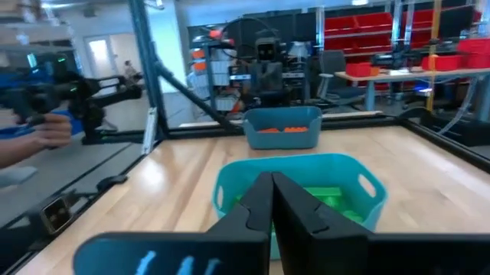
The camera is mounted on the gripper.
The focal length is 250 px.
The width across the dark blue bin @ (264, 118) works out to 18.1 cm.
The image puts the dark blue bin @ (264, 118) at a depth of 71.9 cm.
